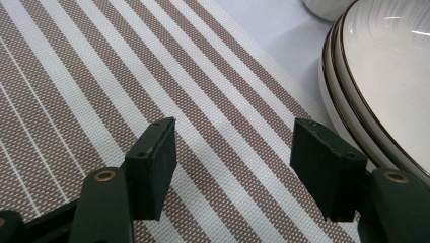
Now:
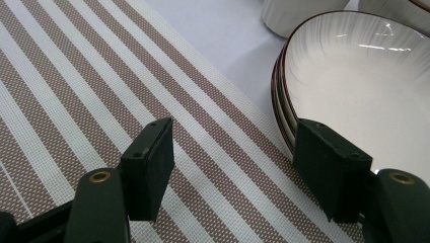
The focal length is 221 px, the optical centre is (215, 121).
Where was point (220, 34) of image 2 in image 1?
[261, 11]
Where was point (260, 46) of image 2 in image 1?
[300, 25]
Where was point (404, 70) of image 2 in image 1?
out of view
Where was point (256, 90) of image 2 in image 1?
[298, 69]
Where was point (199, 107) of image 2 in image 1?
[243, 81]
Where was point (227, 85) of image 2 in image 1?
[270, 61]
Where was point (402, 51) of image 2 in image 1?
out of view
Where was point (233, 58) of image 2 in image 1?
[275, 35]
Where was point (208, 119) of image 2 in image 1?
[253, 93]
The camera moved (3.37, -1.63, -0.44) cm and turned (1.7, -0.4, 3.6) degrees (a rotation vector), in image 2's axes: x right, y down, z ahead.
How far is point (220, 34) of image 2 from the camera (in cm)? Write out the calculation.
In image 1: (261, 11)
Lens distortion: small
Without the rotation = (261, 11) rotated by (-1.7, 0.4, -3.6) degrees = (255, 16)
Shift in x = 255 - 220 = 35 px
Pixels from centre = 255 - 215 = 40 px
Depth = (focal length × move right - pixels from centre × move ahead) / shift = (221 × 3.37 - 40 × (-0.44)) / 35 = (744.77 - (-17.6)) / 35 = 762.37 / 35 = 21.8 cm
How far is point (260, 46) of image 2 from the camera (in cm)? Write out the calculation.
In image 1: (300, 25)
Lens distortion: small
Without the rotation = (300, 25) rotated by (-1.7, 0.4, -3.6) degrees = (295, 27)
Shift in x = 295 - 260 = 35 px
Pixels from centre = 295 - 215 = 80 px
Depth = (focal length × move right - pixels from centre × move ahead) / shift = (221 × 3.37 - 80 × (-0.44)) / 35 = (744.77 - (-35.2)) / 35 = 779.97 / 35 = 22.3 cm
